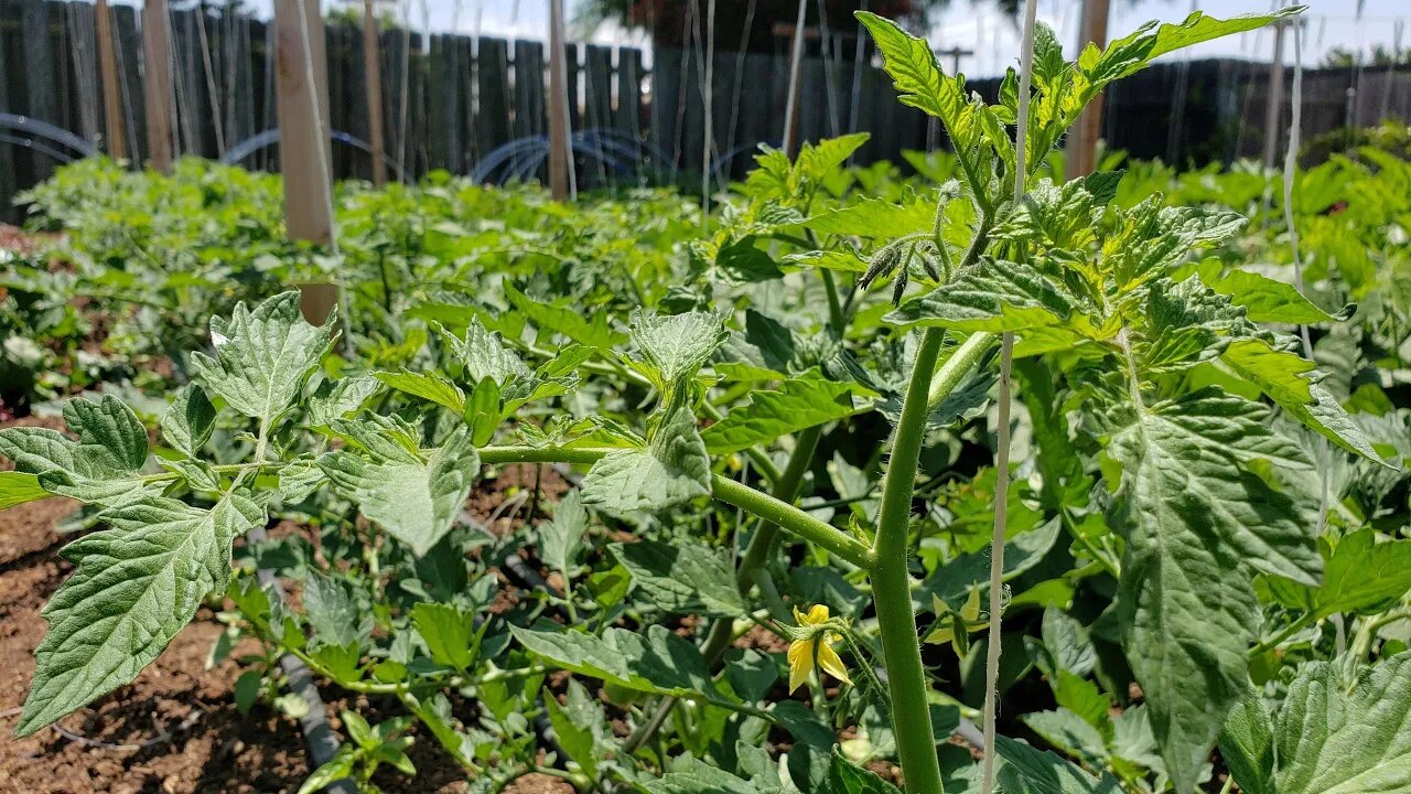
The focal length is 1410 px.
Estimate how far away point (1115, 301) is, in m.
0.361
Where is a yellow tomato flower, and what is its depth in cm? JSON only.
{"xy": [815, 650], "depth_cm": 41.1}
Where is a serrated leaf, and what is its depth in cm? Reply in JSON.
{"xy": [1195, 572], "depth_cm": 30.8}
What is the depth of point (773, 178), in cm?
57.4
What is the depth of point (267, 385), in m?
0.414
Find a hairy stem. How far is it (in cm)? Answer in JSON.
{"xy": [742, 572], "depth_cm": 55.0}
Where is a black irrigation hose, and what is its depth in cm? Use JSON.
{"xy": [308, 694], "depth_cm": 70.4}
